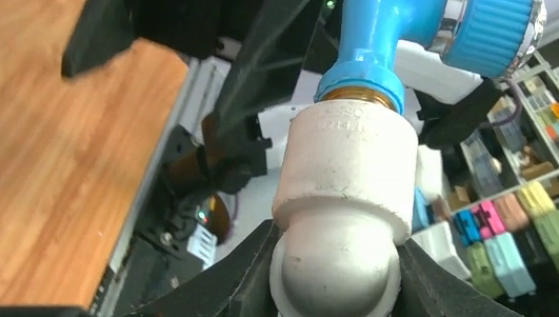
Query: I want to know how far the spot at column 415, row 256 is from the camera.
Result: Around 105 millimeters.
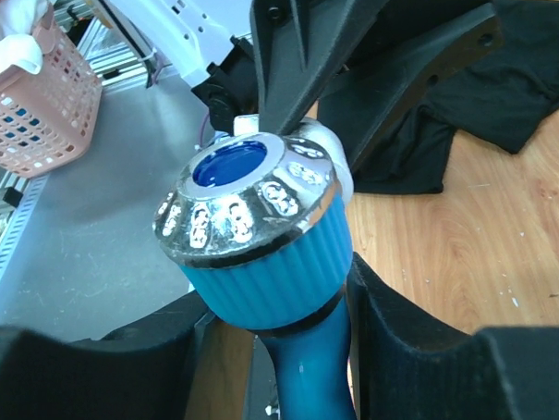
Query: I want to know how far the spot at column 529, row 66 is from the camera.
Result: Around 437 millimeters.
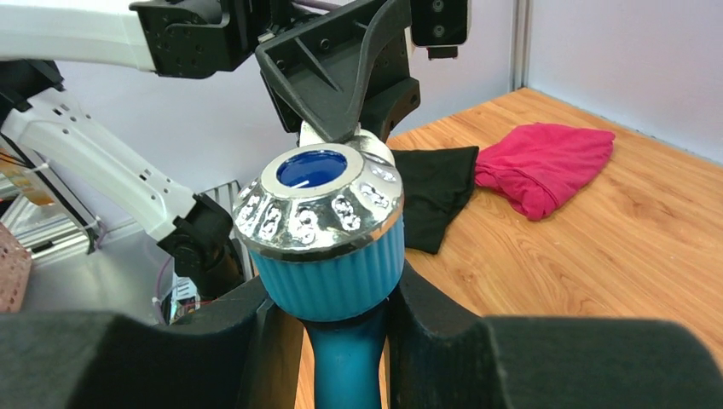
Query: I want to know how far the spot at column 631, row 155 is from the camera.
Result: Around 609 millimeters.
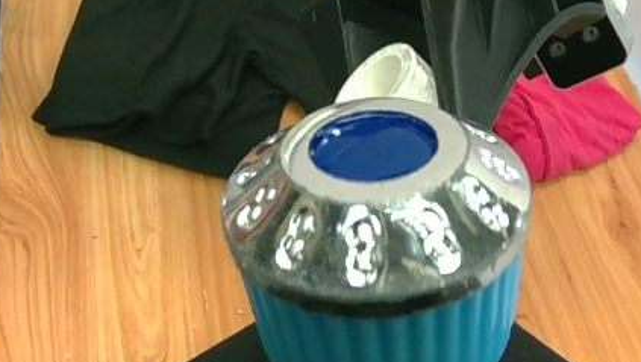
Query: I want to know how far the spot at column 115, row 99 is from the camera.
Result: Around 478 millimeters.
